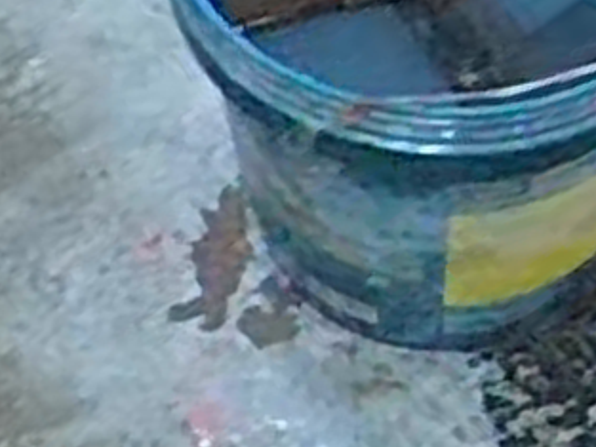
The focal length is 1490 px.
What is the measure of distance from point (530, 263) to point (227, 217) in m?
0.25

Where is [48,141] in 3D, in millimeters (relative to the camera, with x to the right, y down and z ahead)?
(-188, -62, 1120)

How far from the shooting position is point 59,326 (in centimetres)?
104.1

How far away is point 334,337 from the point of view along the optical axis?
3.310 feet

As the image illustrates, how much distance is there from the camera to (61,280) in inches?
41.71

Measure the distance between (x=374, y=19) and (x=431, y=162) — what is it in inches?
6.27

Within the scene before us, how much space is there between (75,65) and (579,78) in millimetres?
523

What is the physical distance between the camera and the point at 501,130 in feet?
2.55

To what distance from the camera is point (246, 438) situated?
3.196ft

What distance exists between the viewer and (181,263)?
105.8 cm

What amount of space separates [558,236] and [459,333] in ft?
0.42

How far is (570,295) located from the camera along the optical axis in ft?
3.33

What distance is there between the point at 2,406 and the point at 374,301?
263mm

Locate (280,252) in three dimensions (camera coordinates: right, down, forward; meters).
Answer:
(-0.012, 0.019, 1.031)

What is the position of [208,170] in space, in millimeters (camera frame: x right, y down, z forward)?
(-66, -39, 1092)

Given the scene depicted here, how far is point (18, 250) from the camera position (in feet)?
3.52

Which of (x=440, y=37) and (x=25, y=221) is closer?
(x=440, y=37)

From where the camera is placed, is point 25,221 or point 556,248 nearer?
point 556,248

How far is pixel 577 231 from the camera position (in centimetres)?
92.2

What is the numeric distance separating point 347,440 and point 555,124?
0.29 meters
